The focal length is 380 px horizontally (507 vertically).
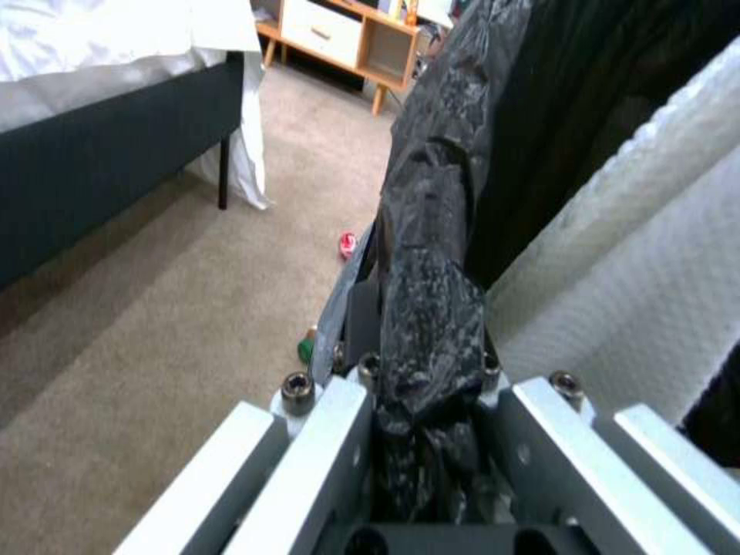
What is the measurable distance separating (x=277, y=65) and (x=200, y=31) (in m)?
1.686

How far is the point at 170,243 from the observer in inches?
38.30

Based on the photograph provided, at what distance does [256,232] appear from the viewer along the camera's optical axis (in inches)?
43.99

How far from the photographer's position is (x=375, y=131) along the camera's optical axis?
80.12 inches

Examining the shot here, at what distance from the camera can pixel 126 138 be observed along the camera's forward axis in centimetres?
66.5

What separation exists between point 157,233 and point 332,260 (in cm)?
47.0

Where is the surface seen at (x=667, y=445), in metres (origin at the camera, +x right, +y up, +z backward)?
(0.056, -0.024, -0.070)

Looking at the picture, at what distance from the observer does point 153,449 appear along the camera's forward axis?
2.054ft

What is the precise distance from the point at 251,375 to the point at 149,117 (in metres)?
0.422

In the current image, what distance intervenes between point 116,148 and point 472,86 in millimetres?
716

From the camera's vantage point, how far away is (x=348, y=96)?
92.37 inches

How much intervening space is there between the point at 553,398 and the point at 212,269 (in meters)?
0.978

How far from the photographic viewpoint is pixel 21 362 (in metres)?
0.657

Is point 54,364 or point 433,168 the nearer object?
point 433,168

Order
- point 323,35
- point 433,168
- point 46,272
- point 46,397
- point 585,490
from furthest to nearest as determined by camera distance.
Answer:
point 323,35 → point 46,272 → point 46,397 → point 433,168 → point 585,490

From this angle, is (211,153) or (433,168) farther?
(211,153)

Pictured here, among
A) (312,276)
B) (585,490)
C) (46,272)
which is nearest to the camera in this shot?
(585,490)

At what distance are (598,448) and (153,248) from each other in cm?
105.6

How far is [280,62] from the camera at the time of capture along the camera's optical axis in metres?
2.449

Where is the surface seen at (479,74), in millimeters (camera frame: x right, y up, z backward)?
(37, 50, -125)

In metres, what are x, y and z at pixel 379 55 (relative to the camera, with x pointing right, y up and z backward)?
(0.071, 1.030, -2.354)

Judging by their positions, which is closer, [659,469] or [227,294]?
[659,469]

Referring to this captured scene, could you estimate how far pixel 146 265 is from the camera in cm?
89.8
